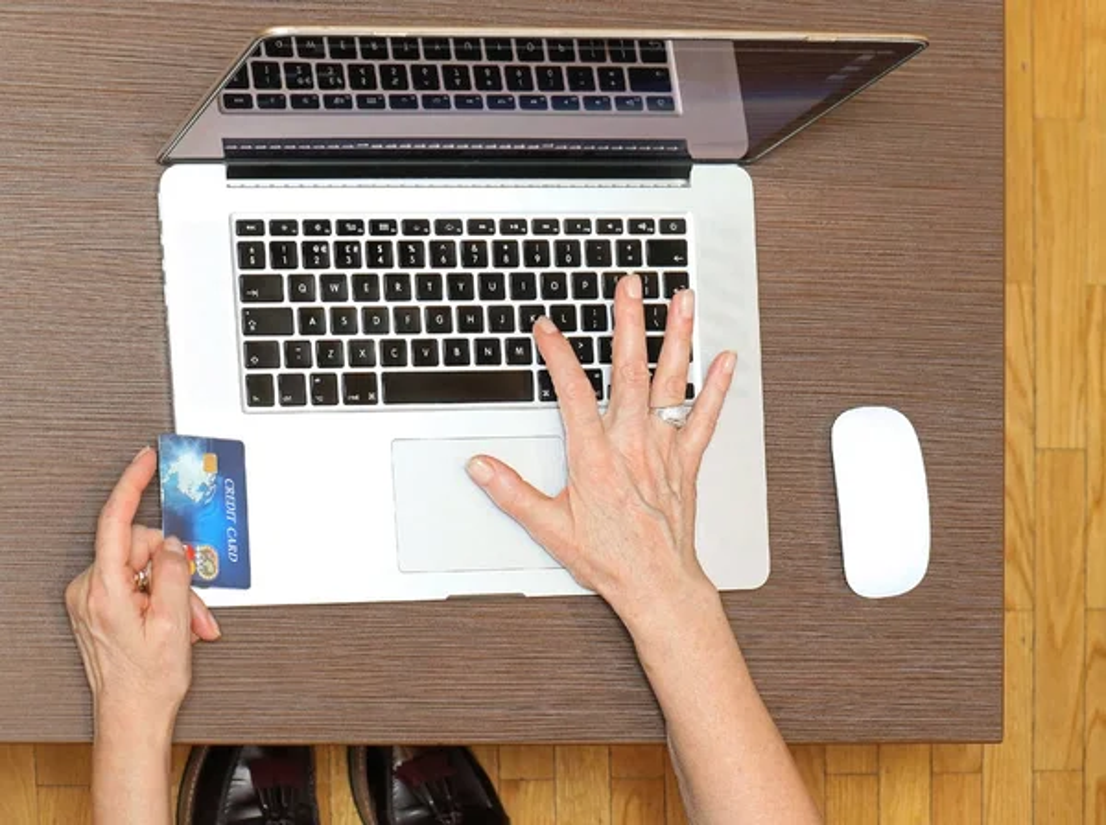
Query: Tell me the width of the blue credit card at column 207, row 507 in the real world.
Result: ~4.8 cm
Query: Planning a pinch grasp: is the white wireless mouse at column 880, row 501 narrower than the 3 cm finger gap? (Y/N)
Result: N
Query: Along whichever side is longest, how long is the white wireless mouse at column 880, row 501?
Result: ~11.3 cm
